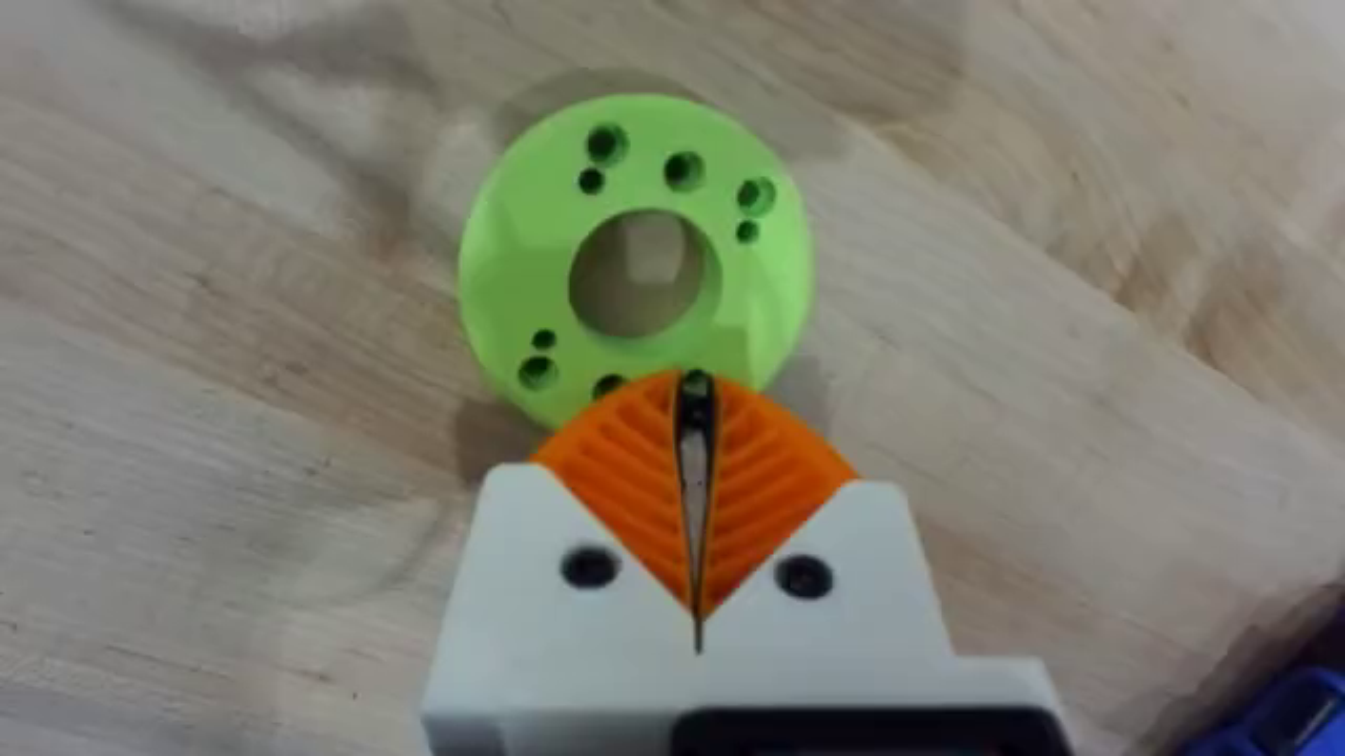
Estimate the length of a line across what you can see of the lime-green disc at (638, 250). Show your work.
Physical span ≈ 9.1 cm
Edges: (459, 284), (806, 220)
Apparent span = √((806 − 459)² + (284 − 220)²) = 353 px
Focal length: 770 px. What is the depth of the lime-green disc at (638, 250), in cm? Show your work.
Depth = focal length × physical span ÷ apparent span = 770 × 9.1 ÷ 353 = 19.8 cm
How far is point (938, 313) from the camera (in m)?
0.236
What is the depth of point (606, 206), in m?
0.195
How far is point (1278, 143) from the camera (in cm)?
24.5
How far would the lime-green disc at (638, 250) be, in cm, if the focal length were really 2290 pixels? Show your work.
Depth = focal length × physical span ÷ apparent span = 2290 × 9.1 ÷ 353 = 59.0 cm
